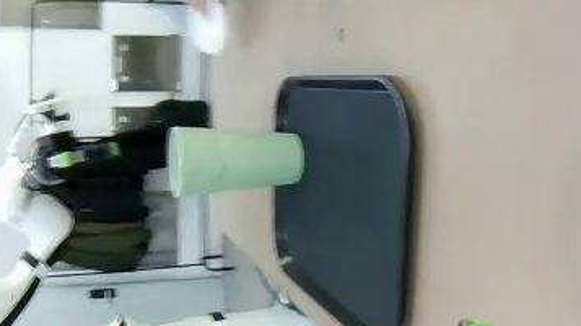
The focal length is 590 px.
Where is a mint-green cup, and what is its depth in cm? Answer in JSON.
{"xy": [209, 160], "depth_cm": 68.8}
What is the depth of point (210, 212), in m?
4.531
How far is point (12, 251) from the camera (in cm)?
410.2
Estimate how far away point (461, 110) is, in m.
0.437
